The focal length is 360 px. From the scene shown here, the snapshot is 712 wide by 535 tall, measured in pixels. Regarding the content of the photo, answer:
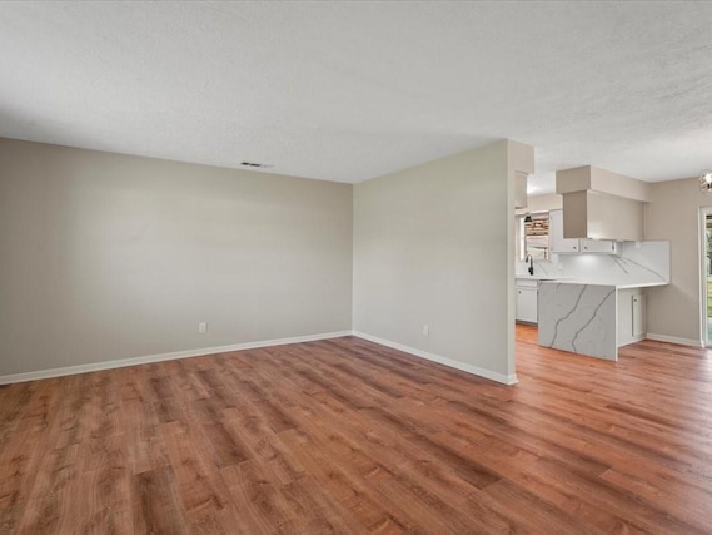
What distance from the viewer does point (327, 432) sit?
2741 millimetres

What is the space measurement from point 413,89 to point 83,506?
10.8 ft

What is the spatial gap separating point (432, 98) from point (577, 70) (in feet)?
3.26

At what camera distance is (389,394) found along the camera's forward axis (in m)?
3.52

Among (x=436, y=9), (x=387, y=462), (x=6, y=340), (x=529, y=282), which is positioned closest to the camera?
(x=436, y=9)

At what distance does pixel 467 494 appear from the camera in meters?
1.99

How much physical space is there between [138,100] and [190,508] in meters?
2.96

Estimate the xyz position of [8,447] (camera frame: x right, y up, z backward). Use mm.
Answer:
(-2388, -1239, -2548)

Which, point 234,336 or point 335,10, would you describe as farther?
point 234,336

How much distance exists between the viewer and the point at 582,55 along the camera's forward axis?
221 centimetres

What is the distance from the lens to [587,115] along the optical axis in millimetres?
3159

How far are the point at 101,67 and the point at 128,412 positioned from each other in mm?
2658

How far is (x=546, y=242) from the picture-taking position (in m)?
7.35

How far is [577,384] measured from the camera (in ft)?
12.3

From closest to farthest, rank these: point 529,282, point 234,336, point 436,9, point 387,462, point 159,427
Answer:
point 436,9, point 387,462, point 159,427, point 234,336, point 529,282

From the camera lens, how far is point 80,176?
4255 millimetres

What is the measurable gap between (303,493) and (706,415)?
339 centimetres

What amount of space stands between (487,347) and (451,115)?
2.42 metres

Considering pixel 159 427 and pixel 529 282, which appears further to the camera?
pixel 529 282

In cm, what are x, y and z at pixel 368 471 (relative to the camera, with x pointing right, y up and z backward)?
(8, -125, -222)

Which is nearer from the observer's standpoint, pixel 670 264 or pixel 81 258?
pixel 81 258

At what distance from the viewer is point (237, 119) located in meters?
3.39

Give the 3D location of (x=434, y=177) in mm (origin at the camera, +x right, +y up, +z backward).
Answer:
(1025, 1166, -4688)
